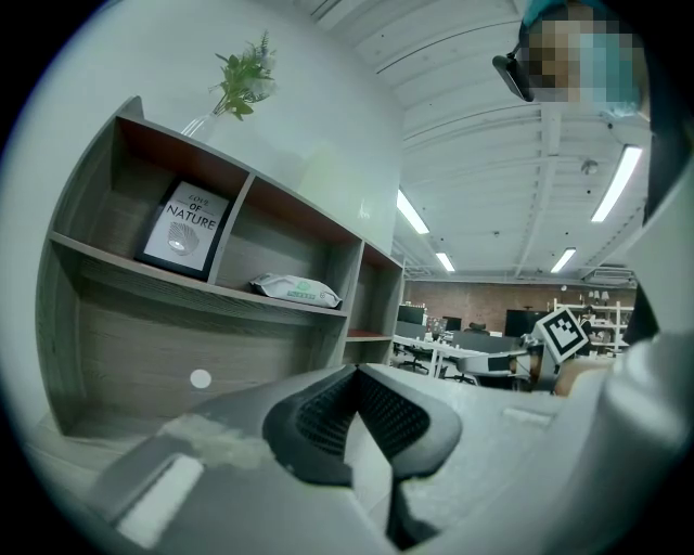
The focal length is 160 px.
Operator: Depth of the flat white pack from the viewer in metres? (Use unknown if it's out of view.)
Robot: 0.33 metres.
